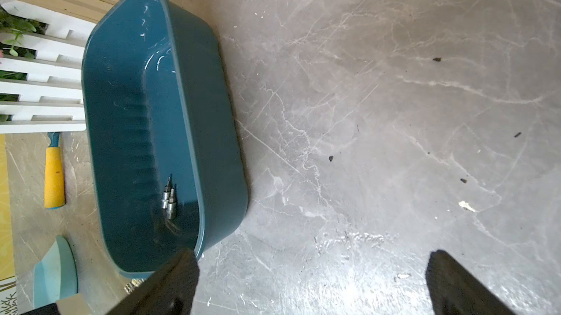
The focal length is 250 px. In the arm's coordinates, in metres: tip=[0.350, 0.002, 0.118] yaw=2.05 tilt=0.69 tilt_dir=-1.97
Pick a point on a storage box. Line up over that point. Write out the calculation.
Storage box: at (215, 114)
Going straight down, the gripper lands at: (375, 197)
Error right in the image ≈ -0.137 m
Error up in the image ≈ 0.062 m
Image right, in the arm's axes = (cos(yaw), sin(yaw)) = (cos(2.05), sin(2.05)) = (-0.461, 0.887)
Image up, in the arm's axes = (-sin(yaw), cos(yaw)) = (-0.887, -0.461)
Move = error right · image right + error up · image up = -0.137 · (-0.461, 0.887) + 0.062 · (-0.887, -0.461) = (0.008, -0.150) m
New position = tip + move = (0.350, 0.002) + (0.008, -0.150) = (0.358, -0.148) m
Distance to move = √(0.008² + (-0.150)²) = 0.150 m
Lined up already (within 0.02 m)? 0.150 ≥ 0.02, so no
